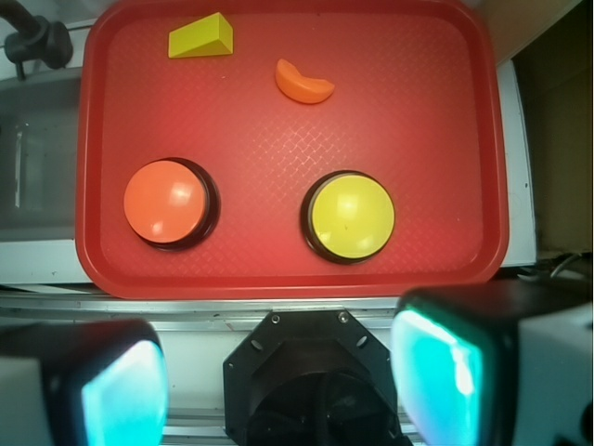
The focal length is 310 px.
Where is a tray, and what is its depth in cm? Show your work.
Pixel: (436, 139)
Opposite edges: (78, 150), (503, 150)
Span in pixels = 503 − 78 = 425 px
True span ≈ 41.4 cm
Depth = focal length × true span / span in pixels = 310 × 41.4 / 425 = 30.2 cm
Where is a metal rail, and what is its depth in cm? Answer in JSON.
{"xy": [278, 307], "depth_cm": 27.6}
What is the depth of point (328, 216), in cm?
25.9
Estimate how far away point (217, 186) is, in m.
0.291
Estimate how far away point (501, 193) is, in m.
0.286
